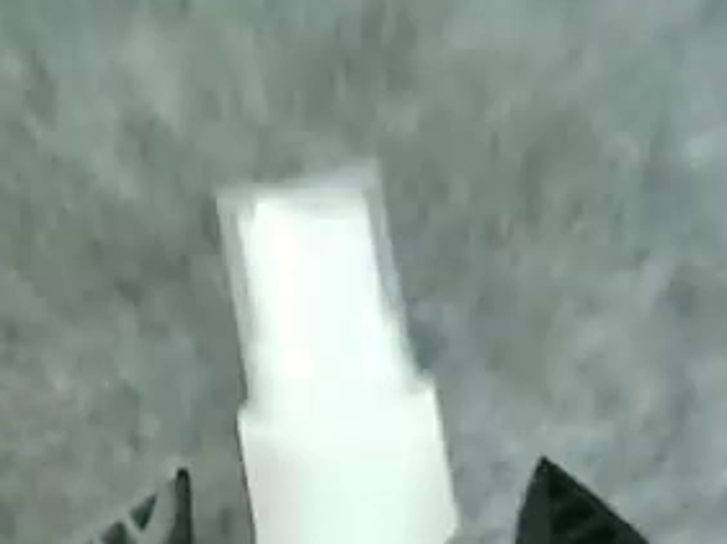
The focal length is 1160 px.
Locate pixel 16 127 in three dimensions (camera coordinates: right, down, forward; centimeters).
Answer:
(-3.9, -1.6, 13.1)

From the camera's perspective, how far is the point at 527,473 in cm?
14.3

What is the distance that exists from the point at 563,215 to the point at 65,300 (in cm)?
5.9

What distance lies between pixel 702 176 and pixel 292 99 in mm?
49

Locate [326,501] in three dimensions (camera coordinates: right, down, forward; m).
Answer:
(-0.004, 0.026, 0.130)

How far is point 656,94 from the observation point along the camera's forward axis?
138 mm

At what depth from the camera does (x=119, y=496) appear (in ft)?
0.450

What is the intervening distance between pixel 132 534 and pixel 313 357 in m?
0.028

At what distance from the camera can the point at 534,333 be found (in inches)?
5.52

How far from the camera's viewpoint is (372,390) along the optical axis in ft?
0.427

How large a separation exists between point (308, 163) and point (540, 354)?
0.118 feet

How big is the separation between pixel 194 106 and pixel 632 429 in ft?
0.215

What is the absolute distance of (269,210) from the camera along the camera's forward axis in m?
0.129

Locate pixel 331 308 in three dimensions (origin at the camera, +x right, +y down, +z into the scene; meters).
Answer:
(-0.004, 0.004, 0.129)

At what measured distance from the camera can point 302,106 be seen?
0.440 feet

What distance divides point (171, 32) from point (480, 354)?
5.2cm

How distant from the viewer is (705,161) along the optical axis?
140mm

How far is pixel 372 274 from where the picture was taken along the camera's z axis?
5.13 inches
